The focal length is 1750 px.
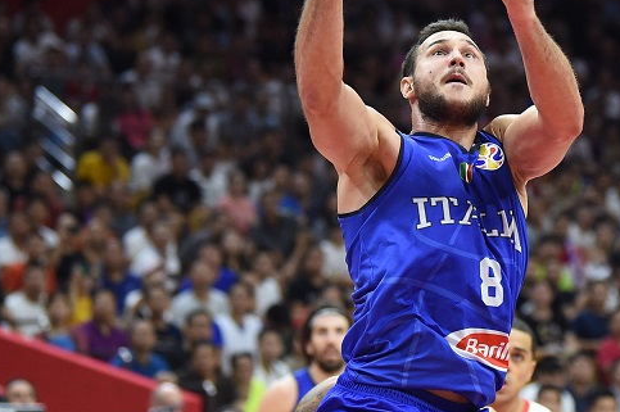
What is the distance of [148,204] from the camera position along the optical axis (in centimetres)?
1491

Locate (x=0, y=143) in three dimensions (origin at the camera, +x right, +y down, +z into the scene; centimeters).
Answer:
(-278, -57, 1611)

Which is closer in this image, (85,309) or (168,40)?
(85,309)

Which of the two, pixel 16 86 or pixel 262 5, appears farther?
pixel 262 5

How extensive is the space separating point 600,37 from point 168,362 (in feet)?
34.7

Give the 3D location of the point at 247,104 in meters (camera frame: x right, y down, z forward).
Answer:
(-0.62, -1.01, 17.52)

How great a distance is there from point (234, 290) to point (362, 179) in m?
8.76

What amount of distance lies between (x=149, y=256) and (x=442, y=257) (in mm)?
9798

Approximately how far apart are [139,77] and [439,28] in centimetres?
1287

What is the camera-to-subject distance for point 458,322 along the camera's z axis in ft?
15.2

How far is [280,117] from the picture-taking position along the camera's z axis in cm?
1760

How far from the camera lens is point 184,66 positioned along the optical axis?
17.9 m

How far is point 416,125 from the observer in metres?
5.03

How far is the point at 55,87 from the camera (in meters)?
17.5

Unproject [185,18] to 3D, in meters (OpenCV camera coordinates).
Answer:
(-1.38, -2.09, 19.60)

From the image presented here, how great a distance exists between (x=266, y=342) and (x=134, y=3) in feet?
26.3

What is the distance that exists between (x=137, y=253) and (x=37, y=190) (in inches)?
43.9

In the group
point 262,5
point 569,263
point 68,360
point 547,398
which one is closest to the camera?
point 547,398

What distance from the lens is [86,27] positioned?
60.0ft

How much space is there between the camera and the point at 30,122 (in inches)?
643

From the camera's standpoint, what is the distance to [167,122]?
1675 centimetres

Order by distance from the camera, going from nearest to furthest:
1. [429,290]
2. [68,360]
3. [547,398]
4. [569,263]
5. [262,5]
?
[429,290] → [547,398] → [68,360] → [569,263] → [262,5]

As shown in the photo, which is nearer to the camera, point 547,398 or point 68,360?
point 547,398
